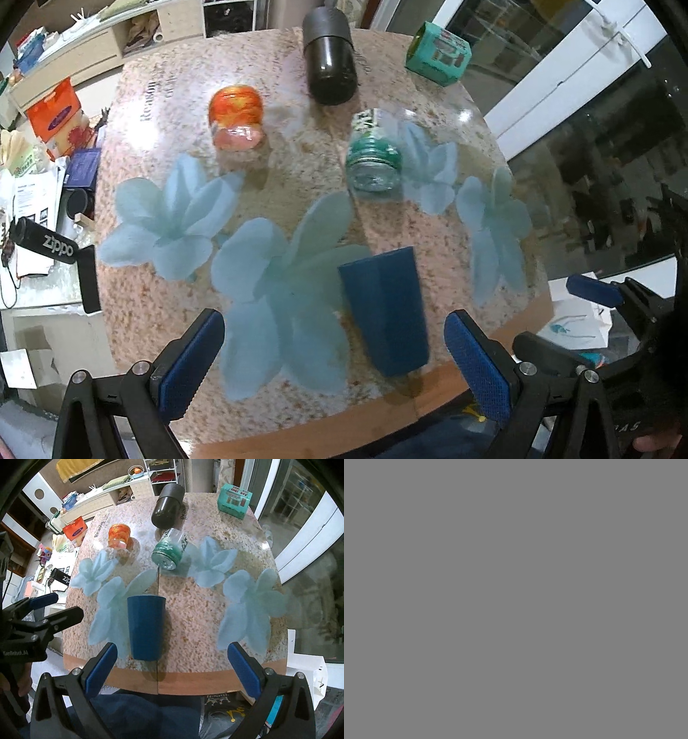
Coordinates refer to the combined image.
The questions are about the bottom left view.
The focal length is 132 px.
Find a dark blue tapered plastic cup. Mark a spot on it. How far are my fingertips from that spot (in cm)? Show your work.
Where the fingertips would meet: pixel (174, 641), depth ≈ 12.9 cm
Dark blue tapered plastic cup: pixel (146, 628), depth ≈ 21.8 cm
Forward = object depth − fingertip depth = 21.8 − 12.9 = 8.9 cm
Right of the fingertips ≈ -4.5 cm
Down from the fingertips ≈ 0.2 cm
Straight-line distance = √(forward² + right² + down²) = √(8.9² + (-4.5)² + 0.2²) = 10.0 cm
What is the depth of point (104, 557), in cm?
34.4
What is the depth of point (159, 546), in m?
0.255
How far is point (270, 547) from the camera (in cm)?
106.7
